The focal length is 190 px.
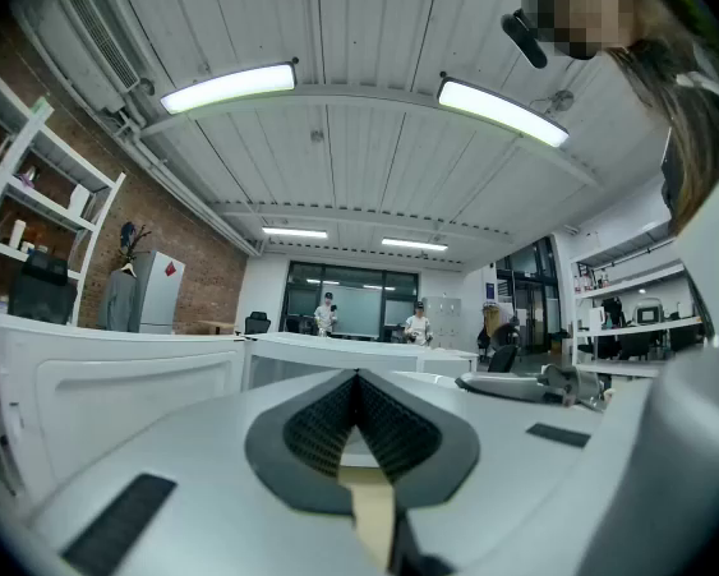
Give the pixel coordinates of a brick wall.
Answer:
(190,242)

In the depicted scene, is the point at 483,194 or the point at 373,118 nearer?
the point at 373,118

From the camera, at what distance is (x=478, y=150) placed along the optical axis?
1662 mm

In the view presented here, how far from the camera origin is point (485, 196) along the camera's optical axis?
93.55 inches

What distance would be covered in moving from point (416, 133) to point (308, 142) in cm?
117.7

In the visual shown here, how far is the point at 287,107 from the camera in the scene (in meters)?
1.338

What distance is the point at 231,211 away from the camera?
9.376ft

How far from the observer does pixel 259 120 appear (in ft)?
4.719

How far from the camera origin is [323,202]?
9.600ft

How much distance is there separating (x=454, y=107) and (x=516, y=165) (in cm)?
128.7

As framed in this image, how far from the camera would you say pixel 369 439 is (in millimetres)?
90

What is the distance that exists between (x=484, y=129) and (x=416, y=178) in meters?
1.106

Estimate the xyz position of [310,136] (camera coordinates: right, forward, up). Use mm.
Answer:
(-516, 1688, 1618)

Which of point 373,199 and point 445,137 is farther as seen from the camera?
point 373,199

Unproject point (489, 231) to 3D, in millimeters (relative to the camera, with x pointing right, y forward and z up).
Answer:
(2571, 3305, 1085)

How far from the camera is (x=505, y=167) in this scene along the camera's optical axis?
1795 millimetres

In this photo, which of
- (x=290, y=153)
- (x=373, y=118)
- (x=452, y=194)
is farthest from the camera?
(x=452, y=194)

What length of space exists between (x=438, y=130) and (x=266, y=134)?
183.1 centimetres
